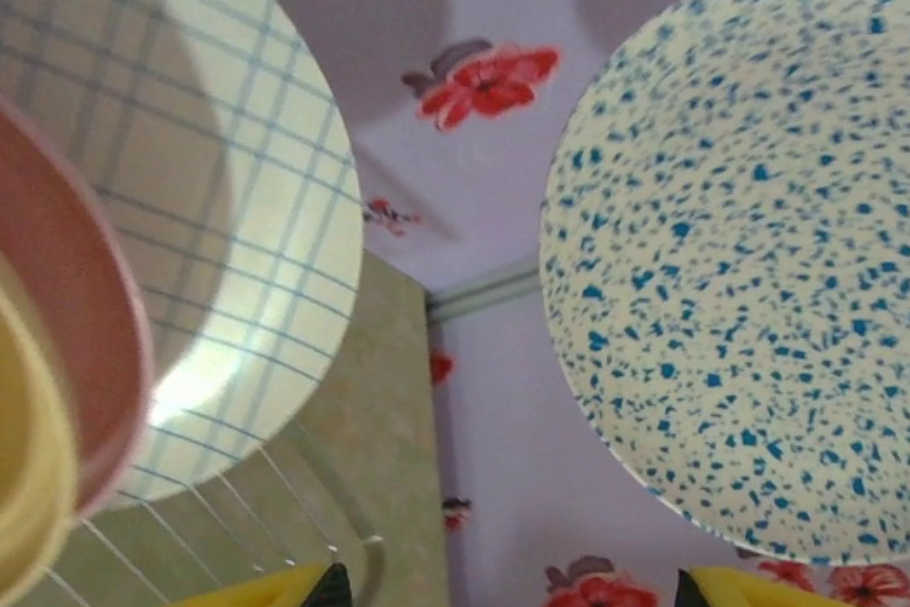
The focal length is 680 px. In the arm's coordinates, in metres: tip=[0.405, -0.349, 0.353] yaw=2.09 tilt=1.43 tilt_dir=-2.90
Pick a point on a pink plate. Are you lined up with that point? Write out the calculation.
Pink plate: pixel (75, 276)
Where the gripper would land if lowered straight down: left of the picture
Gap right in the picture ≈ -0.024 m (measured in the arm's xy plane; from this camera angle, the point appears right of the landing spot)
Gap up in the picture ≈ 0.097 m
Picture right, in the arm's axes = (cos(yaw), sin(yaw)) = (cos(2.09), sin(2.09)) = (-0.496, 0.868)
Picture up, in the arm's axes = (-sin(yaw), cos(yaw)) = (-0.868, -0.496)
Move = gap right × picture right + gap up × picture up = -0.024 × (-0.496, 0.868) + 0.097 × (-0.868, -0.496) = (-0.072, -0.069) m
Goal = tip + move = (0.405, -0.349) + (-0.072, -0.069) = (0.333, -0.418) m
Distance to move = √((-0.072)² + (-0.069)²) = 0.100 m
Lined up (within 0.02 m)? 0.100 ≥ 0.02, so no
